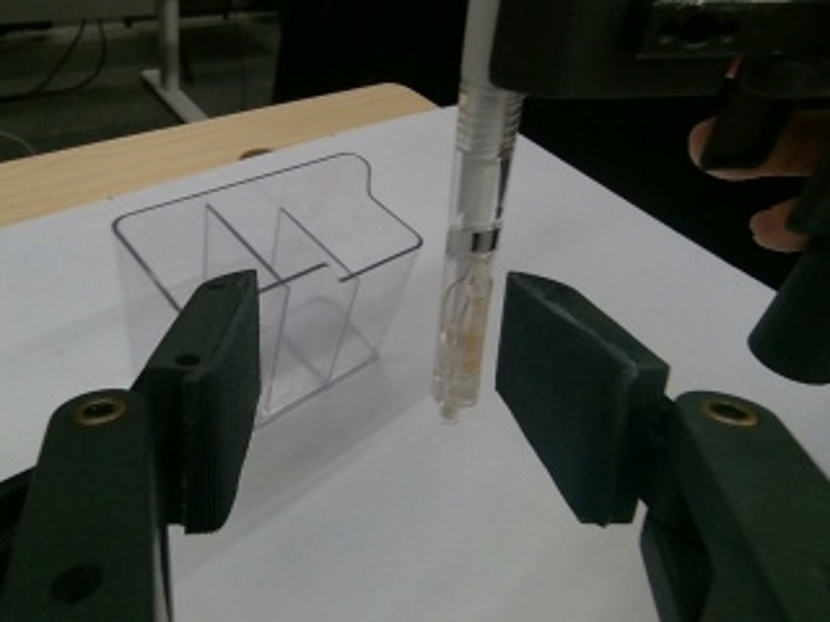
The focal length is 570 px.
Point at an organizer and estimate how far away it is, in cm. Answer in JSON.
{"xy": [296, 226], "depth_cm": 27.2}
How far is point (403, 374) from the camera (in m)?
0.330
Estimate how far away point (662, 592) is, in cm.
6.7
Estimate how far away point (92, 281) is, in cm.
33.3
